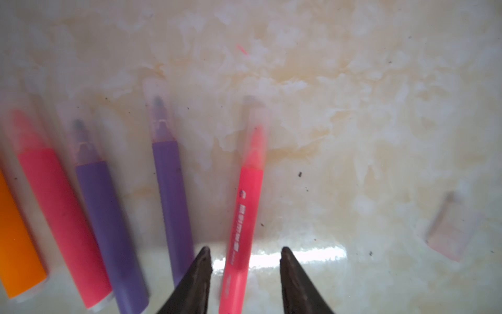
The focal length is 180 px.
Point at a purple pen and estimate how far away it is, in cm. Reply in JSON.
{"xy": [164, 144], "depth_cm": 10.7}
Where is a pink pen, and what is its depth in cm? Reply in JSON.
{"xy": [255, 148], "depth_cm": 12.1}
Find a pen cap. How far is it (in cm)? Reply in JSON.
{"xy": [155, 89], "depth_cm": 11.5}
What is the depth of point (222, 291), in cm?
11.6
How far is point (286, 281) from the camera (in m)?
0.083
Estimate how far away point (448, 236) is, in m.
0.132
